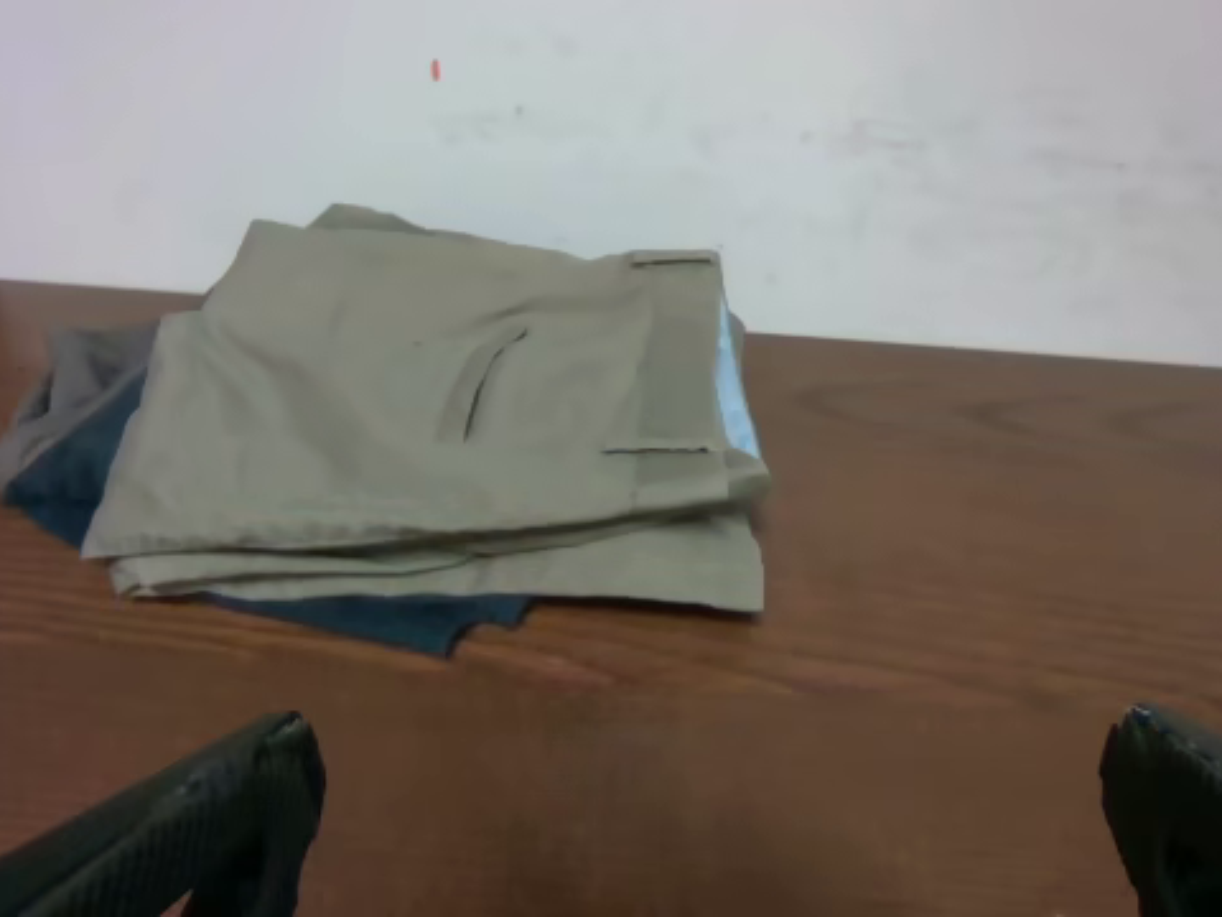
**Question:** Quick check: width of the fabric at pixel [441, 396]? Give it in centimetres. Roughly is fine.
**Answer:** Approximately 25 cm

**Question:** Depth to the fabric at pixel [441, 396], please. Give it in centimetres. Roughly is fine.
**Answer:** Approximately 36 cm

